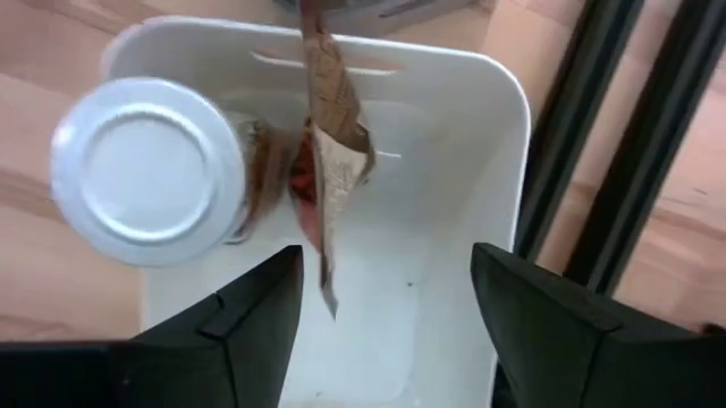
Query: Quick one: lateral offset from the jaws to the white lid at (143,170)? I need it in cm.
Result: 6.1 cm left
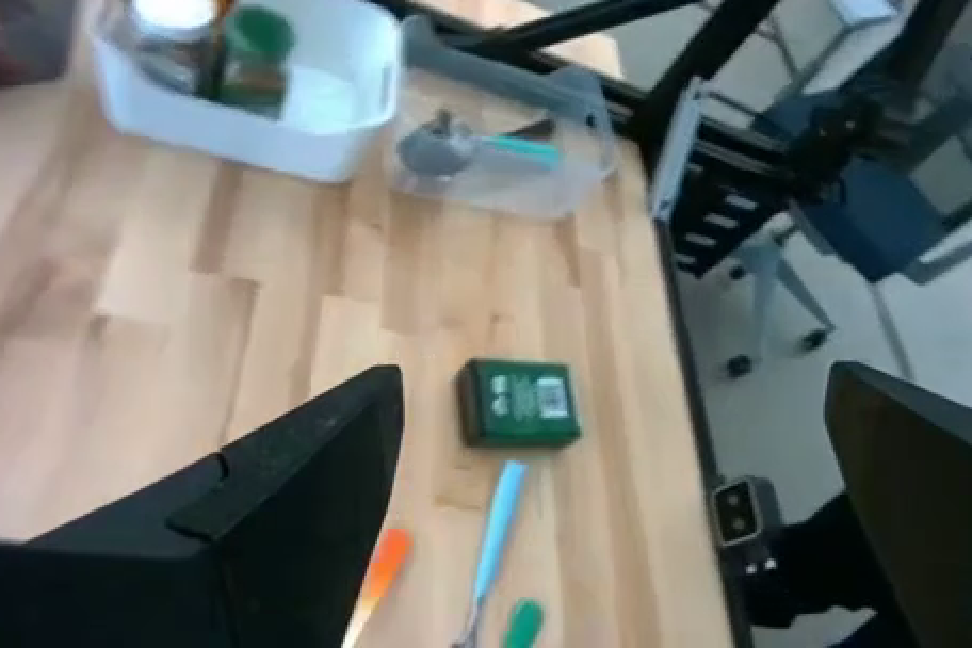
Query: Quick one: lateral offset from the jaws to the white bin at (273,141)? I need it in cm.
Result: 21.2 cm left
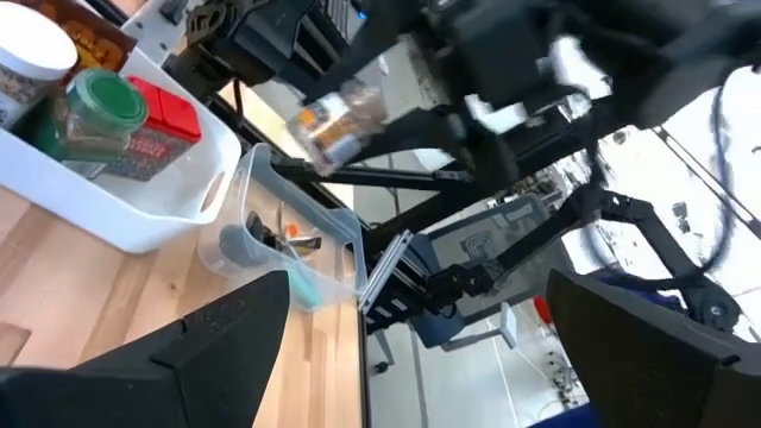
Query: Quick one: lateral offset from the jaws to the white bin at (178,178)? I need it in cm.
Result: 23.0 cm left
